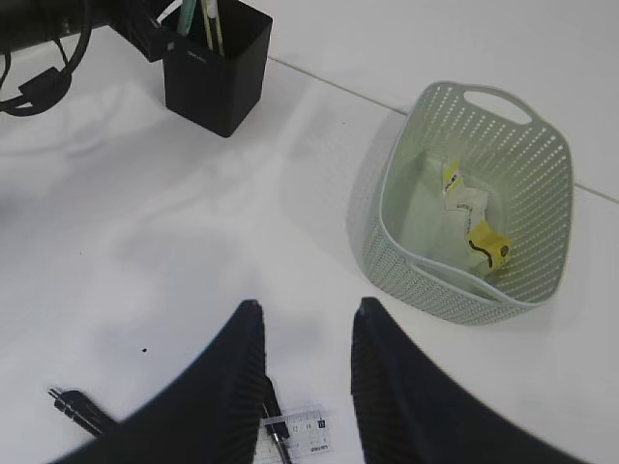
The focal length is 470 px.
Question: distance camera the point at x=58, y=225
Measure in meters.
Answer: Maybe 0.400 m.

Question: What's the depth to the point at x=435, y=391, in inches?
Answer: Close to 3.0 in.

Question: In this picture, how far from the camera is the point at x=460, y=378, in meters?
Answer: Roughly 0.397 m from the viewpoint.

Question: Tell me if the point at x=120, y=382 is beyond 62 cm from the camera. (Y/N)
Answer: N

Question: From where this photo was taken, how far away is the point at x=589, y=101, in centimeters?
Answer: It's roughly 63.1 cm from the lens.

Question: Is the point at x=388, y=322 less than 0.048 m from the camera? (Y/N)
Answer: N

